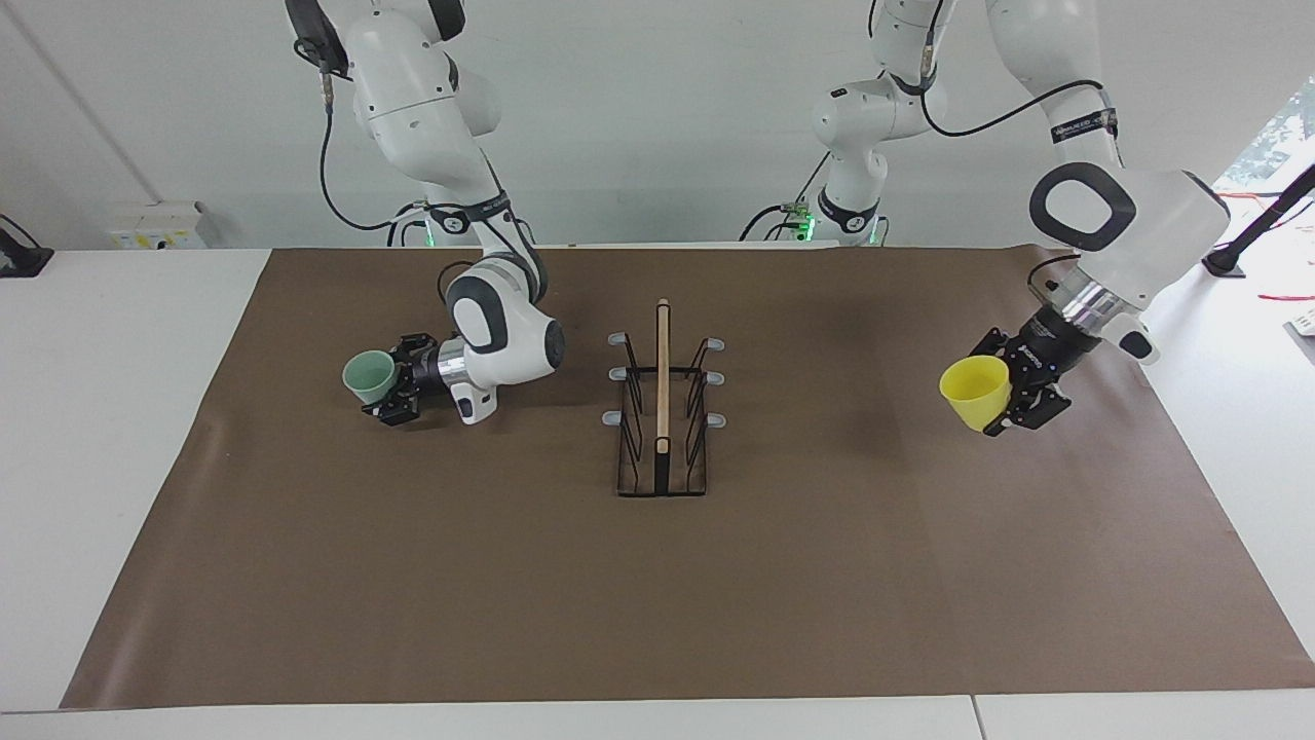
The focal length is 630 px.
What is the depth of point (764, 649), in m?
0.823
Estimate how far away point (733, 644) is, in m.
0.823
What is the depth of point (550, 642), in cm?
82.2
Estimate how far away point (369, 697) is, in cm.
77.8
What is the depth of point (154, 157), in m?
1.723
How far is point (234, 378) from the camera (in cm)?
104.6
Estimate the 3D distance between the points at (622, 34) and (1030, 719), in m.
1.549
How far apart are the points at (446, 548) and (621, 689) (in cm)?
30.9
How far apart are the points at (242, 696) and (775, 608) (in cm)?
67.9
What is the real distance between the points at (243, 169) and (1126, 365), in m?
2.161
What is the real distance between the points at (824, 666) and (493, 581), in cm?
45.2
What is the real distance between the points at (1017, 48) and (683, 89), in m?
1.028
